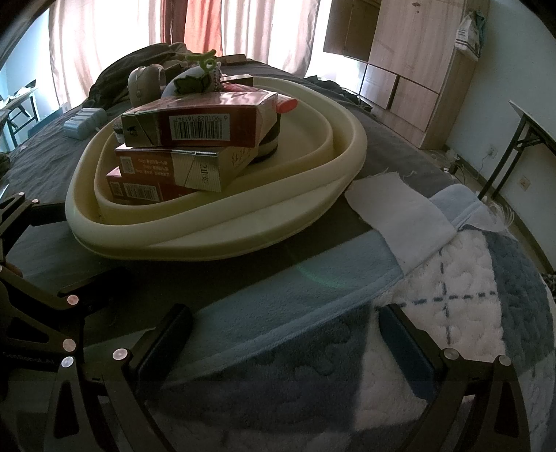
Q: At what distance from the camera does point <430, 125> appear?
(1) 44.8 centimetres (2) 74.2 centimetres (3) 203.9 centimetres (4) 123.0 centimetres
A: (4) 123.0 centimetres
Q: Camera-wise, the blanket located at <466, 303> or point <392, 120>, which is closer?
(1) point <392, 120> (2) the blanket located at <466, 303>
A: (2) the blanket located at <466, 303>
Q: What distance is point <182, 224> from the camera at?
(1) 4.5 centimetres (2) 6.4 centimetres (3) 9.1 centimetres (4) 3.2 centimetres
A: (3) 9.1 centimetres
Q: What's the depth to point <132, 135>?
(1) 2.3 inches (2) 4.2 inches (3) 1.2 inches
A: (2) 4.2 inches
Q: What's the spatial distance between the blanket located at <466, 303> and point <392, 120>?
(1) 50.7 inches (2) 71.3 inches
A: (2) 71.3 inches
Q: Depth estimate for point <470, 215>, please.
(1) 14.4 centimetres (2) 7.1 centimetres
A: (1) 14.4 centimetres
